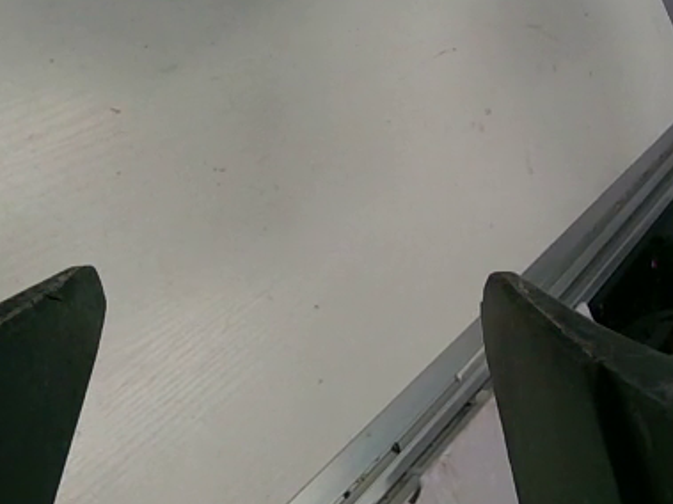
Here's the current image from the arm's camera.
Query: Estimate the distance between the camera and the point at (55, 421).
Result: 12.6 centimetres
Query: How far from the camera would you say the point at (263, 178) is?
Result: 35.6 centimetres
Query: Please tell me the depth of the point at (558, 77) as seen from the camera.
Result: 54.2 centimetres
